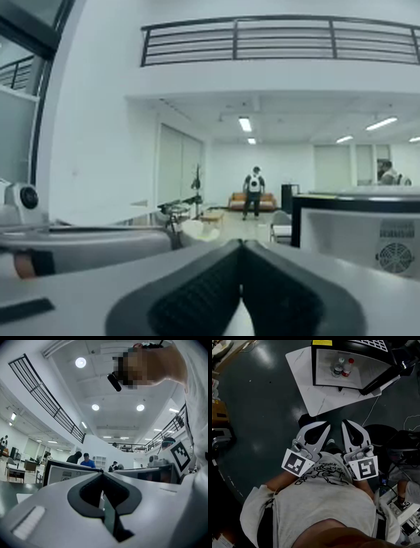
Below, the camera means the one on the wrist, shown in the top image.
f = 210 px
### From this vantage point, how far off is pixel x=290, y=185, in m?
That's 7.11 metres.

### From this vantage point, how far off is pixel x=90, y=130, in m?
That's 2.63 metres.

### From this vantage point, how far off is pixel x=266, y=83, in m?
That's 2.68 metres.

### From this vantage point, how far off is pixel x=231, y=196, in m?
That's 7.64 metres.

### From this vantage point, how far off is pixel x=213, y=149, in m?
That's 7.75 metres.

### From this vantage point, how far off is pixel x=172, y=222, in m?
That's 4.42 metres.

